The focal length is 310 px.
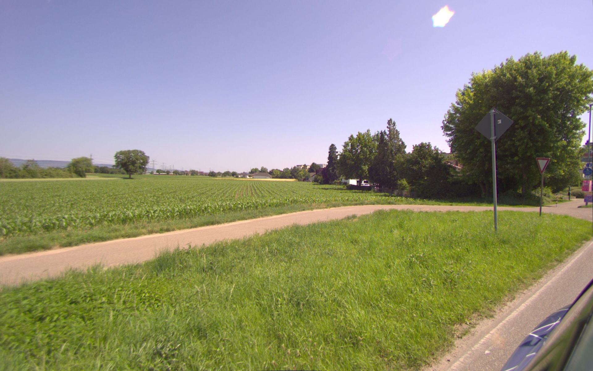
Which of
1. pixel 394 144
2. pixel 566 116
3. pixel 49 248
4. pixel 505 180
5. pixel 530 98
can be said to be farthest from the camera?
pixel 394 144

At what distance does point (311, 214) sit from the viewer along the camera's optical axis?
53.3 feet

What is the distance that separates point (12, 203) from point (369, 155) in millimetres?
60476

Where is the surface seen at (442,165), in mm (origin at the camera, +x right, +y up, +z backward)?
(19141, 2021, -39127)

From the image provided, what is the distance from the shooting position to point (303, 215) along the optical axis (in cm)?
1565

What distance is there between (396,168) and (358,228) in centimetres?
4875

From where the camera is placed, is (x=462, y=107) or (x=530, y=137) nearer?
(x=530, y=137)

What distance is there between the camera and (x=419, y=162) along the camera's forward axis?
144 ft

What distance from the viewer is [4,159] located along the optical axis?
79.3 metres

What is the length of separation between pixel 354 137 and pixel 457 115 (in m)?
40.8

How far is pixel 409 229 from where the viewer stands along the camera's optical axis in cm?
997

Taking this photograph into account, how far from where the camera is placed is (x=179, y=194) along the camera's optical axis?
38.8m

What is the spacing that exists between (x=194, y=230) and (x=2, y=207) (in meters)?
20.3

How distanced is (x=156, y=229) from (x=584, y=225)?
14.1m

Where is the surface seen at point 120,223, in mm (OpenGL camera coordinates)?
(-6887, -1597, -12271)

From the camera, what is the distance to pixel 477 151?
33.9 m

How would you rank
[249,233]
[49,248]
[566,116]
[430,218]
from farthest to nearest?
[566,116] > [430,218] > [249,233] > [49,248]

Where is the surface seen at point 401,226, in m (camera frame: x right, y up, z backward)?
(3.59, -1.42, -10.13)

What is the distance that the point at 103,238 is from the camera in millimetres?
9253

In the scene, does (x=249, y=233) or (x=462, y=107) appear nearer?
(x=249, y=233)

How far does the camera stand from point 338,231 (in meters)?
9.26

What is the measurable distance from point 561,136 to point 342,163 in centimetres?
4627
